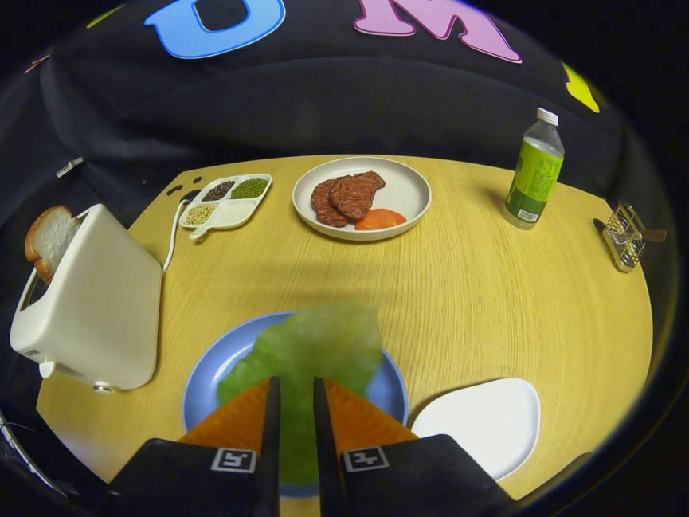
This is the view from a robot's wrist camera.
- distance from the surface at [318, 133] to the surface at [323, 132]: 0.013 metres
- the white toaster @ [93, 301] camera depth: 0.156 metres
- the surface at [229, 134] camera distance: 0.527 metres
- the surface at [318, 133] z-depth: 0.520 metres
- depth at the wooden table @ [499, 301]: 0.261 metres
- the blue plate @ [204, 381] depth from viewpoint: 0.198 metres
